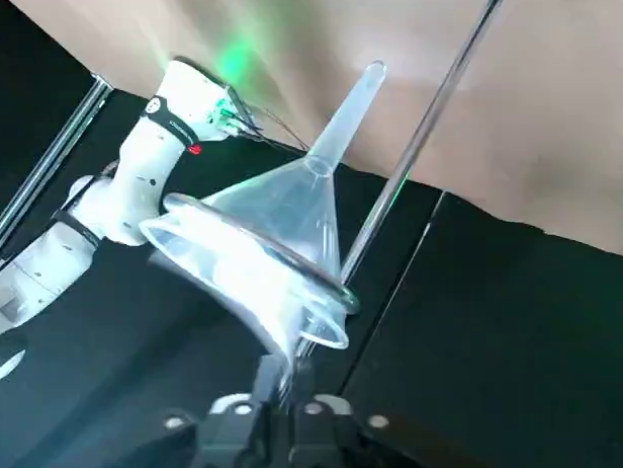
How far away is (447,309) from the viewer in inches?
29.63

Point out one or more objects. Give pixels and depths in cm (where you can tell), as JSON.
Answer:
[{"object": "white filter paper", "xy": [253, 271], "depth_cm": 12.5}, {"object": "clear glass funnel", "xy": [293, 210]}]

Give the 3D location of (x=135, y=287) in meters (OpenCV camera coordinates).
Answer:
(-0.473, 0.143, 1.042)

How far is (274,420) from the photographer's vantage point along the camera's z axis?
0.420 feet

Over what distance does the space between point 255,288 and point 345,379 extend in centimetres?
71.9

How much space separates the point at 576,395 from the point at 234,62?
82.4 cm

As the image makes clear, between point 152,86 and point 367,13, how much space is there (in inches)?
33.64

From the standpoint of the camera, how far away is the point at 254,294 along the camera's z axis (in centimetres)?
13.0

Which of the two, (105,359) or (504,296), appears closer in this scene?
(504,296)

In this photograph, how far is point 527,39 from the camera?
0.38 meters

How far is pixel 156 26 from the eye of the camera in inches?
30.06

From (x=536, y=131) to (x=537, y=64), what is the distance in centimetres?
11.1

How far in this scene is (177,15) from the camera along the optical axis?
0.68m

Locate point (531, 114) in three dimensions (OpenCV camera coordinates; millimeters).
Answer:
(264, -143, 469)

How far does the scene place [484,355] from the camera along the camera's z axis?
2.296 ft

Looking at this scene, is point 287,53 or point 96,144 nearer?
point 287,53

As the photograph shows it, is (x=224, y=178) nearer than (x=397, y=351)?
No

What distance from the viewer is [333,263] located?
14.4cm
